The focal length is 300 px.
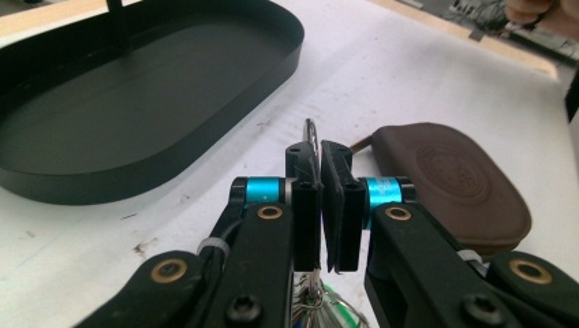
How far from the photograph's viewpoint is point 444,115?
303mm

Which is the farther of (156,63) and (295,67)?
(295,67)

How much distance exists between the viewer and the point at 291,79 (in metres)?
0.296

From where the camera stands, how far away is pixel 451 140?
0.232 meters

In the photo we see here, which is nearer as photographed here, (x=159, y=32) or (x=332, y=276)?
(x=332, y=276)

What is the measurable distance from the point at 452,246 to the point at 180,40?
319 millimetres

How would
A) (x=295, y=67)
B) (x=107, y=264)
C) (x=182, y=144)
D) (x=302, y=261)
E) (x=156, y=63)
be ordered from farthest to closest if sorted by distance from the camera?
(x=295, y=67), (x=156, y=63), (x=182, y=144), (x=107, y=264), (x=302, y=261)

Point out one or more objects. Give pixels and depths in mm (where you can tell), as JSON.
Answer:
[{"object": "thin metal key ring", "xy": [310, 131]}, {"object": "brown zip pouch", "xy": [451, 179], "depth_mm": 203}, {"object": "black oval tray", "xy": [170, 175], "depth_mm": 195}]

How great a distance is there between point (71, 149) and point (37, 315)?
4.11 inches

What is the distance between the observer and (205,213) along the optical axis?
0.186m

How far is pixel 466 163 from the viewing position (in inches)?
8.53

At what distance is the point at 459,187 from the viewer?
19.9 cm

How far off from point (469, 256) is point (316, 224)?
39mm

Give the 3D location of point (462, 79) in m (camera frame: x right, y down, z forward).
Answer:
(0.211, -0.103, 0.360)

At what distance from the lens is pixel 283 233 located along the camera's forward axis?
0.067m

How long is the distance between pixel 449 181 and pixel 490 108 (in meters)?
0.187

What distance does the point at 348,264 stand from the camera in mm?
89

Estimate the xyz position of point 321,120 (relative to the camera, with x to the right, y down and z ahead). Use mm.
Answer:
(28, -38, 264)
